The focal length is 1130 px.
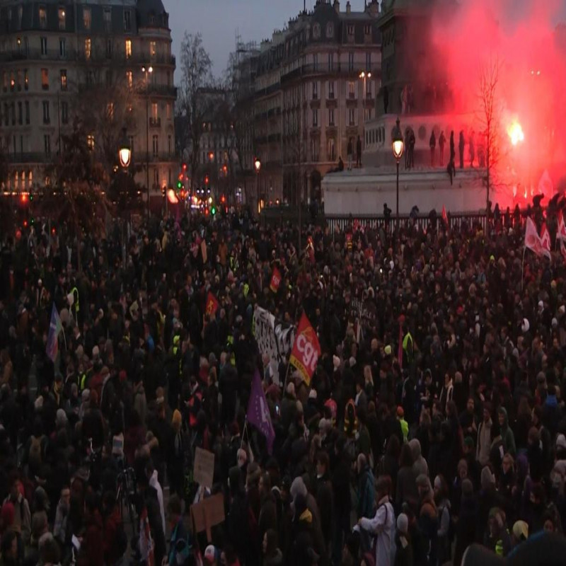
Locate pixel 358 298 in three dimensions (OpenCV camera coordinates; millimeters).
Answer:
(1534, 324, 22984)

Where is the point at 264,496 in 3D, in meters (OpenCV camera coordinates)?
(-0.16, 1.85, 9.77)

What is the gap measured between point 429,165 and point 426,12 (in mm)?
9184

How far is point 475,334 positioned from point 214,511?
9315mm

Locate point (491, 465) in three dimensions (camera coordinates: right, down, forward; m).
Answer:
(2.01, 1.76, 10.88)

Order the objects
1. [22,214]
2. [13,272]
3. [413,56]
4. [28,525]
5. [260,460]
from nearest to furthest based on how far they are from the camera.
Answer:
[28,525]
[260,460]
[13,272]
[22,214]
[413,56]

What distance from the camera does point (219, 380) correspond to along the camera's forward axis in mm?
15023

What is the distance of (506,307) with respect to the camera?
21.0 m

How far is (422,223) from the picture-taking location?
40.3 metres

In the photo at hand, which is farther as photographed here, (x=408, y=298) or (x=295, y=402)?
(x=408, y=298)

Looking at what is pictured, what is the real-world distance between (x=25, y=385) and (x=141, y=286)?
1308cm

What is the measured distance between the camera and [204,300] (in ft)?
72.2

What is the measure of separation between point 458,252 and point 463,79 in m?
30.2

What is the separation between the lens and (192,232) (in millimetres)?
38156

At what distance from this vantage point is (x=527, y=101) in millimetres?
60781

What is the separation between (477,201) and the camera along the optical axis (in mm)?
47375

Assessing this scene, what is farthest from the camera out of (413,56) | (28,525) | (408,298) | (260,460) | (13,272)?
(413,56)

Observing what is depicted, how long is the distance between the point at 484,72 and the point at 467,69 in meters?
0.91

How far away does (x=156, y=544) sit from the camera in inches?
401

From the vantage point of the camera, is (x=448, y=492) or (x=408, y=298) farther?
(x=408, y=298)

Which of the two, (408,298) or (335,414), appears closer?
(335,414)

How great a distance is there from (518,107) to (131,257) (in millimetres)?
35262

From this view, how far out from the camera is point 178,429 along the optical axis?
12.6 m
